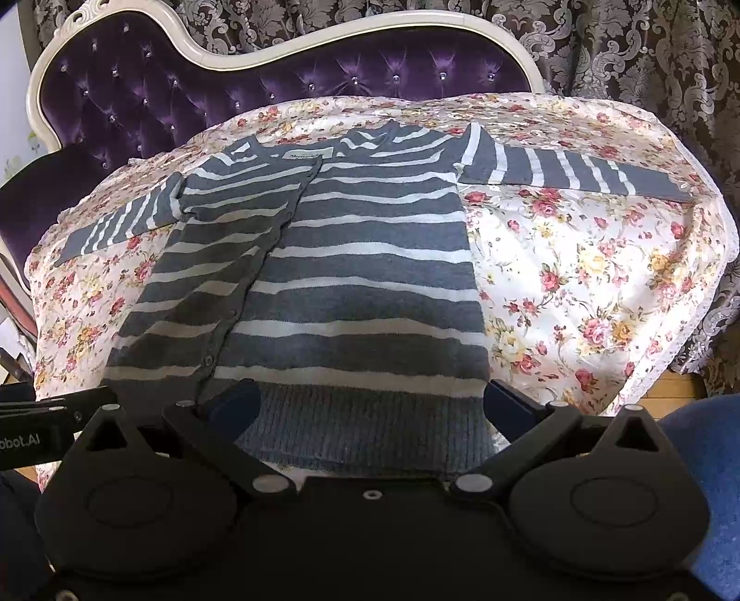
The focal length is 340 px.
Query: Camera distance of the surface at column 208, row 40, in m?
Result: 0.595 metres.
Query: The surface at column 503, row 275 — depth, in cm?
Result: 29.7 centimetres.
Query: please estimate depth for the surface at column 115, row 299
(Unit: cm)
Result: 32.4 centimetres.
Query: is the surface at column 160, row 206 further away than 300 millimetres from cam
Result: Yes.
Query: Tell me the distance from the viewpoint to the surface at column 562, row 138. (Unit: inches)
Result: 16.7 inches.
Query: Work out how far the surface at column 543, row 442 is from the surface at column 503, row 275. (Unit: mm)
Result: 247 millimetres.
